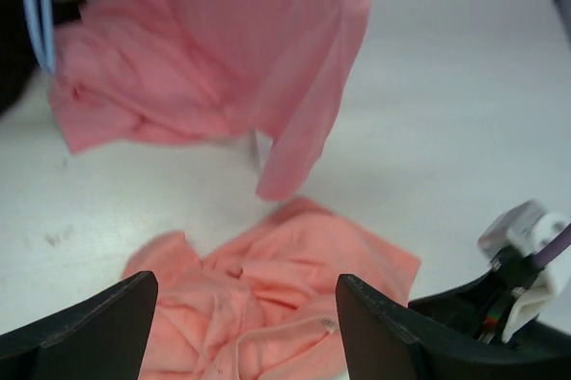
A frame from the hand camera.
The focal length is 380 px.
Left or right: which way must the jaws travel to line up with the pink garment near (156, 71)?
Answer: left
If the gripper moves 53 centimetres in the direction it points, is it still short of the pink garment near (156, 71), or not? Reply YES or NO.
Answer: NO
